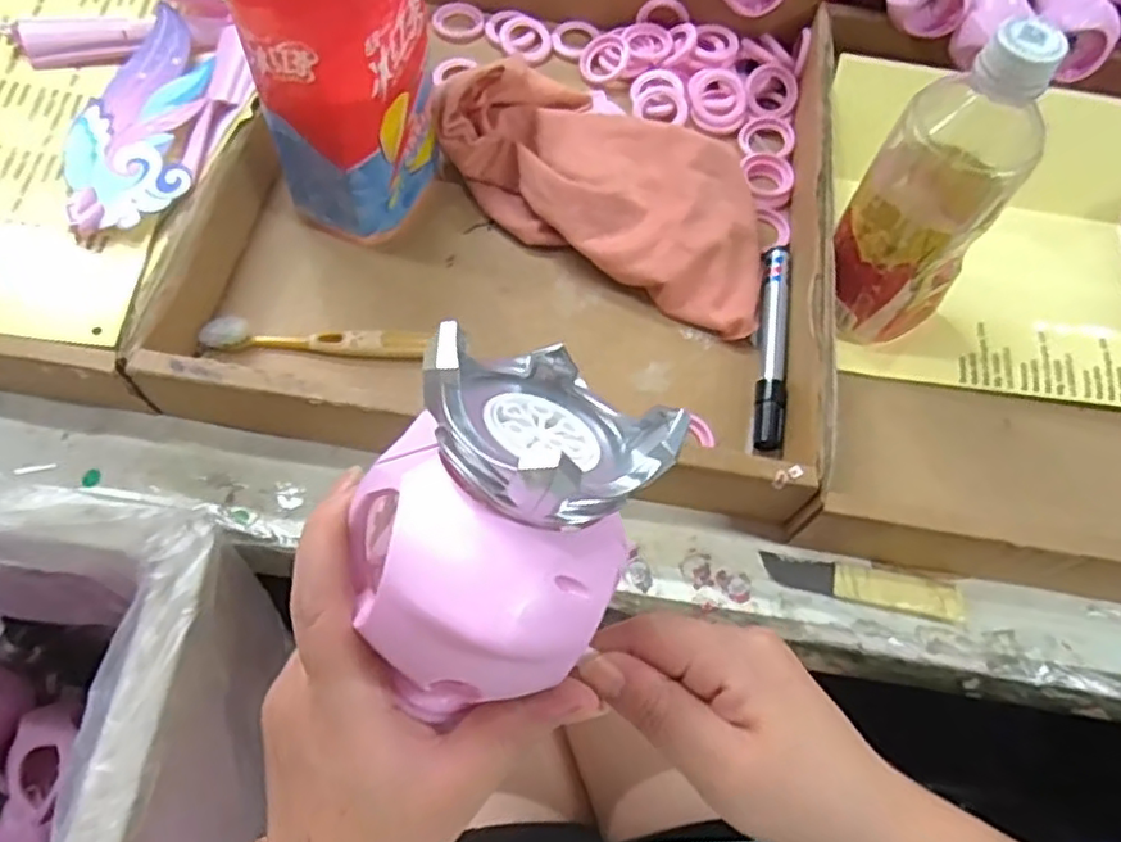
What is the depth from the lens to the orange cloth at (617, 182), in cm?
48.4
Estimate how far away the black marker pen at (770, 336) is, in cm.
46.4
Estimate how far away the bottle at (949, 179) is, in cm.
40.8
